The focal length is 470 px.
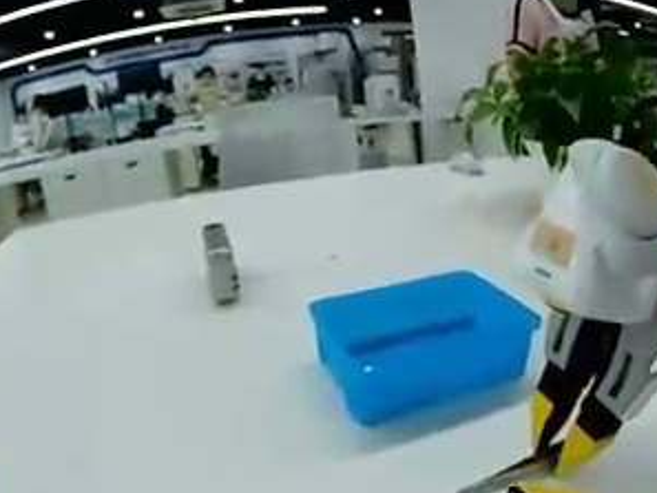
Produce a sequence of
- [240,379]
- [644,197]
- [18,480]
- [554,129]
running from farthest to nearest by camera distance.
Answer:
[554,129]
[240,379]
[18,480]
[644,197]

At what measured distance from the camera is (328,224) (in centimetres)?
81.4

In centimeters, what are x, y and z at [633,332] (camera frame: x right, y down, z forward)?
(16.6, 4.3, 21.0)

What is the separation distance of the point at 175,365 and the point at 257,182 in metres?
1.355

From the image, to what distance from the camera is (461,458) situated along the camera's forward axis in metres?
0.289

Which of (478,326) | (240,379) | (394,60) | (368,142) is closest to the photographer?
(240,379)

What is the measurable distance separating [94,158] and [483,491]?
2716mm

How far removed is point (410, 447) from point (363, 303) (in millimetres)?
148

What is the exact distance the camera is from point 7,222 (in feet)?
9.400

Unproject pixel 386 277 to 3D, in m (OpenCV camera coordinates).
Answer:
(0.073, 0.039, 0.584)

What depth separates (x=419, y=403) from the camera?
33.2 cm

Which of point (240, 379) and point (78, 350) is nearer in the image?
point (240, 379)

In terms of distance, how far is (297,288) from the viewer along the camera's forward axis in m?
0.569

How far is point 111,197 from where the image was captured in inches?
98.96

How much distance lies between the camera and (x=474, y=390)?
34.8cm

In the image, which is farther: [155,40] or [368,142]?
[155,40]

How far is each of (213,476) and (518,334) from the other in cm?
24.9

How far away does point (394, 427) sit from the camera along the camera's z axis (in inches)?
12.85

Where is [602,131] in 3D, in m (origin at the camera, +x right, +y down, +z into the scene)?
(0.440, -0.180, 0.634)

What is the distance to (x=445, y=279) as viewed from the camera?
0.442 meters

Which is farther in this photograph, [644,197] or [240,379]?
[240,379]

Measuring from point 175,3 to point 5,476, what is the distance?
5.192 meters

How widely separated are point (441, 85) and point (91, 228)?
10.655 feet
